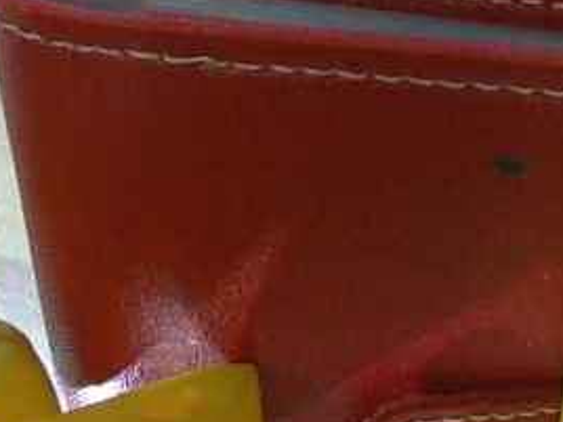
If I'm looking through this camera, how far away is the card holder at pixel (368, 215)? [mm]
Depth: 80 mm.
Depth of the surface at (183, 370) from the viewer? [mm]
It's roughly 96 mm from the lens.
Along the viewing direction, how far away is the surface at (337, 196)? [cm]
7.9 cm, roughly.
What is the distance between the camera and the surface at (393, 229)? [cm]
It's 8.0 cm away.
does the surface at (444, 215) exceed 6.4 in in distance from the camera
no
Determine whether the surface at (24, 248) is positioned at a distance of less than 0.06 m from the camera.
no
